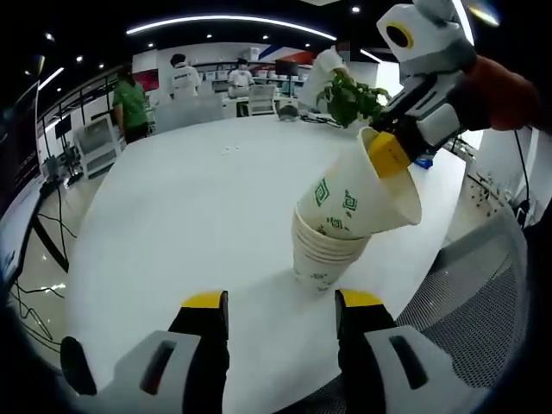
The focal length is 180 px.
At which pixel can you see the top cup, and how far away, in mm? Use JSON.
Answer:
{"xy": [354, 203], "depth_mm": 106}

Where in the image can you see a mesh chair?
[483,285]

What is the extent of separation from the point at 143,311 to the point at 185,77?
7.420 feet

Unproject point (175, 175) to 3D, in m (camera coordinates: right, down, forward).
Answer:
(-0.281, -0.083, 0.426)

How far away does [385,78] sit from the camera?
3.804 m

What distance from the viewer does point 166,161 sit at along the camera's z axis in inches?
19.71

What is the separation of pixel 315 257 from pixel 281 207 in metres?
0.194

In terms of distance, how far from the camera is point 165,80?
158.2cm

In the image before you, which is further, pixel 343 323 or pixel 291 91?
pixel 291 91

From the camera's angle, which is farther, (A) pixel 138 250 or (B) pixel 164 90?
(B) pixel 164 90

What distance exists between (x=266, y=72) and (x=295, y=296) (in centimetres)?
552.6

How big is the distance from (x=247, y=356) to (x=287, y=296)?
0.089 meters

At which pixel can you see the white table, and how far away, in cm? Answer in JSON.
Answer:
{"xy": [190, 207], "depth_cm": 32.5}

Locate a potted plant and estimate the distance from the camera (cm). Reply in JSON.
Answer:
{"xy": [354, 95], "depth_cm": 62.6}

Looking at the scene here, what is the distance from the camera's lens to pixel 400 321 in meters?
0.160

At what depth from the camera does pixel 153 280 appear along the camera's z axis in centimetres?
19.5

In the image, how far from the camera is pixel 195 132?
779mm

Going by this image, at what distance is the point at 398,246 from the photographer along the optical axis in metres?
0.264

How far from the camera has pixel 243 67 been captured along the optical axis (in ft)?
11.228

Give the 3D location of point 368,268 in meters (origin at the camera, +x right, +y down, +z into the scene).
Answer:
(0.128, 0.090, 0.232)

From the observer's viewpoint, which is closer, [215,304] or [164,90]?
[215,304]
